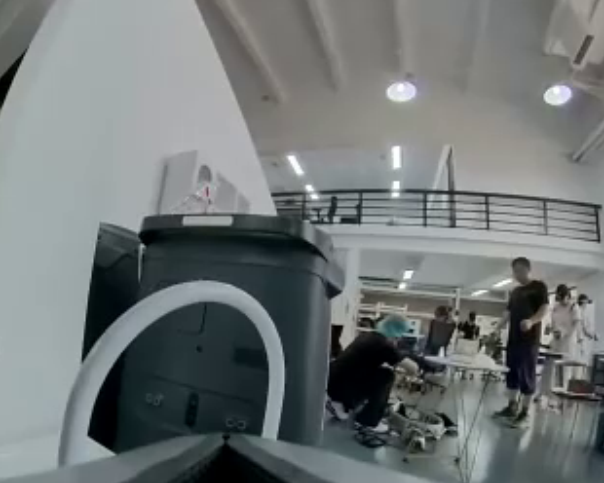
How much distance separates the camera from the surface at 174,199?
1.93 m or so.
Can you see the faucet arch? (yes/no)
Yes.
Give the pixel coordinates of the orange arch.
I don't see any orange arch in this image.
Would you say the surface at 406,293 lies more than 11 m from where the camera is? (yes/no)
No.
